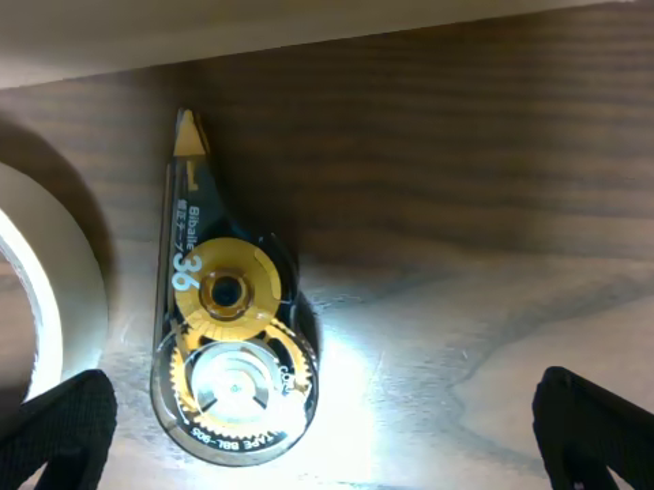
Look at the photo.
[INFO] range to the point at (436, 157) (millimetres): 126
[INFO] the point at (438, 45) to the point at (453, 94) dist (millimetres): 14
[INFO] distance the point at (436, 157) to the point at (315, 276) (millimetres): 49
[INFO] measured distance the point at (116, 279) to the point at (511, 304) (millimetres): 119
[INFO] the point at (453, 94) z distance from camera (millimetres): 123
